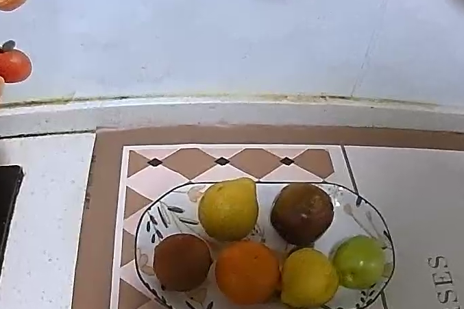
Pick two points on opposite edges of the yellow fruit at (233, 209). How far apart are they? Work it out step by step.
True size ≈ 6.0 cm
Edge pixels: (198, 214), (258, 206)
Size in the image = sqrt((258 - 198)^2 + (214 - 206)^2) = 61 px
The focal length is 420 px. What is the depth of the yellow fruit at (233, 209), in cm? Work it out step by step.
Distance = focal length * true size / size in the image = 420 * 6.0 / 61 = 41.3 cm
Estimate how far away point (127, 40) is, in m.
0.451
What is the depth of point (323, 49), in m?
0.464
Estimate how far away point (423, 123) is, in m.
0.549
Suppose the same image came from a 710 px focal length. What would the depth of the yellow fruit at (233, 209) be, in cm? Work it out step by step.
Distance = focal length * true size / size in the image = 710 * 6.0 / 61 = 69.8 cm
